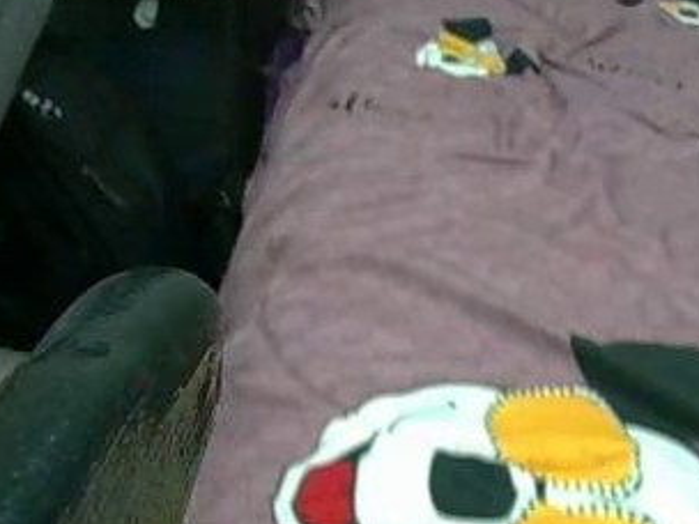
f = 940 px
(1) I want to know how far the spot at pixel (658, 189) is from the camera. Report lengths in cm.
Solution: 64.2 cm
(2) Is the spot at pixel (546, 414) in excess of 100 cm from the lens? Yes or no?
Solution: No
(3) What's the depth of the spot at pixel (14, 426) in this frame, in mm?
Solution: 70 mm
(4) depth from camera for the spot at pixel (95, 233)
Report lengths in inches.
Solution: 42.0 in
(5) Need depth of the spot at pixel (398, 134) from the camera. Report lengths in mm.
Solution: 721 mm
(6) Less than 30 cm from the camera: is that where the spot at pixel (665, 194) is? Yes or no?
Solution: No
